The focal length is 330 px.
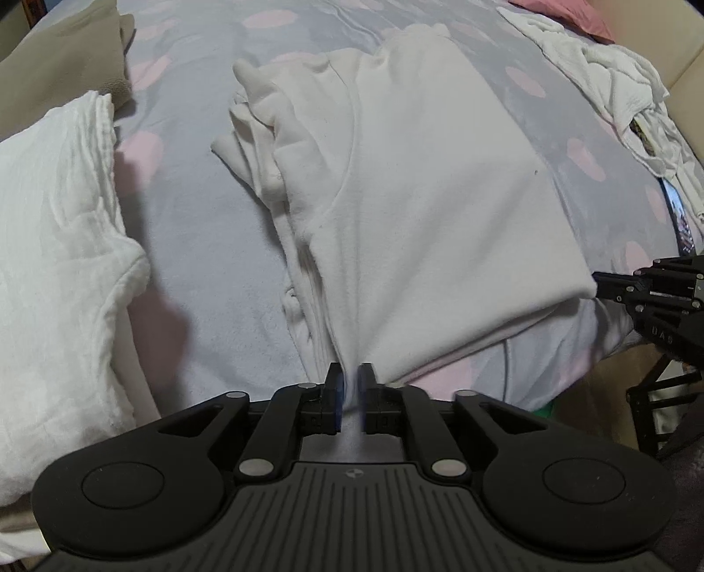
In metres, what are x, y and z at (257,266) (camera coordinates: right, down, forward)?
(-0.060, -0.017, 0.197)

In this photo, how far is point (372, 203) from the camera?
0.18 meters

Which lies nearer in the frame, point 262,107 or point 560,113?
point 262,107

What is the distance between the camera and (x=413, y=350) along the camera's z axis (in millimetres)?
167

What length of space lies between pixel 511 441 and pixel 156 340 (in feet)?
0.62

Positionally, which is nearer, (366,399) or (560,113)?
(366,399)

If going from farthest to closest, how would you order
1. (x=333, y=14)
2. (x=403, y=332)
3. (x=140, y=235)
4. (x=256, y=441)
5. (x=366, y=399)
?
(x=333, y=14) > (x=140, y=235) > (x=403, y=332) > (x=366, y=399) > (x=256, y=441)

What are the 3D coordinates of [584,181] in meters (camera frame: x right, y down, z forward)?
(0.260, -0.128, 0.290)

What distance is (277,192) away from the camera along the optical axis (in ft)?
0.56

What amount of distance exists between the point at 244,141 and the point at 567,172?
0.32 metres

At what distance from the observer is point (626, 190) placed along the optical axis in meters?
0.31

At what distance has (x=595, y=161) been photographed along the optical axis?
1.028ft

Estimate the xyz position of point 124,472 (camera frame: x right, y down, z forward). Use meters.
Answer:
(-0.048, 0.037, 0.049)

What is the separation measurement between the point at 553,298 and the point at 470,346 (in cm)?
6.6

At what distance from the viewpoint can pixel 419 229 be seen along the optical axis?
0.18m

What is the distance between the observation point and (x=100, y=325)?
3.81 inches

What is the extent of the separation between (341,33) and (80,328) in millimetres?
409

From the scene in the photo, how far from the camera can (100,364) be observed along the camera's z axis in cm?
9.1

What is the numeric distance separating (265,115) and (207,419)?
179 mm

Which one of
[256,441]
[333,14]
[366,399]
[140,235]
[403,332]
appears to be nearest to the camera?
[256,441]

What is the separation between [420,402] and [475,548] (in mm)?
53

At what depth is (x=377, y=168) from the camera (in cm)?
19.1

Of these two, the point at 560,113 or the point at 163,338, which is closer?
the point at 163,338
